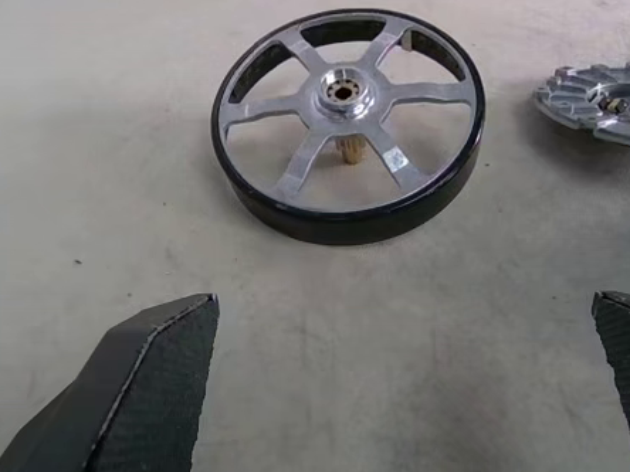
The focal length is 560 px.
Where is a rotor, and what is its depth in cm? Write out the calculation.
Position in the image: (346, 125)
Endpoints: (210, 127), (481, 127)
Span in pixels = 481 - 210 = 271 px
Physical span ~ 7.4 cm
Depth = focal length * physical span / span in pixels = 560 * 7.4 / 271 = 15.3 cm
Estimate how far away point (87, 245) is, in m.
0.153
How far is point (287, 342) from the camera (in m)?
0.138
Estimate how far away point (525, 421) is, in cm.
12.6
